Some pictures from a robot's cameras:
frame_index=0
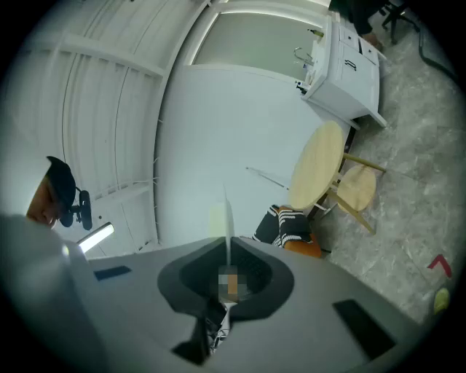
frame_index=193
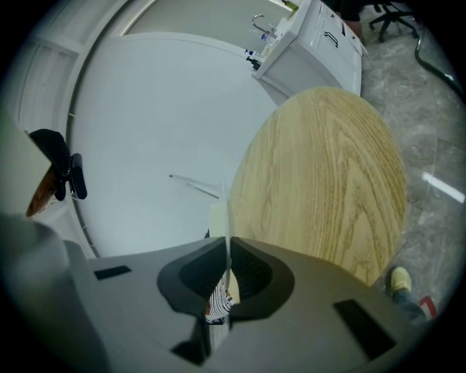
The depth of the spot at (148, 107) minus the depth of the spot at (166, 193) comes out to -0.28 m.
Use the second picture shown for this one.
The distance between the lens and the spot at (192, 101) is 0.68 m.
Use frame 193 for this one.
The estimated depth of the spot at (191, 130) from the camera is 0.76 m.
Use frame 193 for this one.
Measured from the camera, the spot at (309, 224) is 0.12 m away.
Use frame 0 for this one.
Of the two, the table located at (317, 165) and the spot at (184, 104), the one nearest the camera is the table located at (317, 165).
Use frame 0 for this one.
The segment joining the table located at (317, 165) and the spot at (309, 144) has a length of 0.29 m.
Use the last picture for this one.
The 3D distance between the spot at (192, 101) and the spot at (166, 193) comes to 0.80 m.
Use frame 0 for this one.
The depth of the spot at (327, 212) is 1.10 m.
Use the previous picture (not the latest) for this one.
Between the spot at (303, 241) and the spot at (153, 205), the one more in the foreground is the spot at (303, 241).
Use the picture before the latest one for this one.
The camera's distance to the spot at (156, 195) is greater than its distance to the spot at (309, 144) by 1.32 m.
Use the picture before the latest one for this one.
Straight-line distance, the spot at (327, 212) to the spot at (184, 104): 2.39 m.
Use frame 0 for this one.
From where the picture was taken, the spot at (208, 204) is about 1.70 m away.
